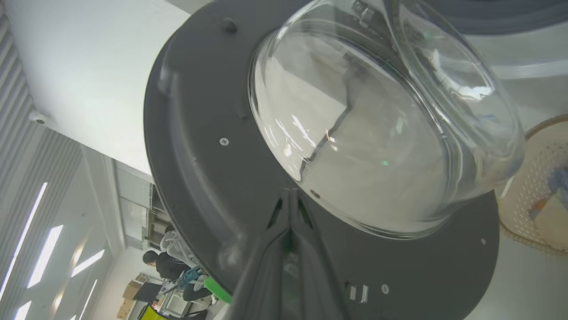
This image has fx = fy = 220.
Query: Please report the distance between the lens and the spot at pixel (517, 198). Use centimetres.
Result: 33.6 cm
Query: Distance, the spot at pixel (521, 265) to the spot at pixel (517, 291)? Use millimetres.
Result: 47 mm
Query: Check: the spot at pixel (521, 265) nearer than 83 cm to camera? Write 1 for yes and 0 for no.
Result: 1
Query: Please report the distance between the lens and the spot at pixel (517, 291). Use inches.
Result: 14.5 in
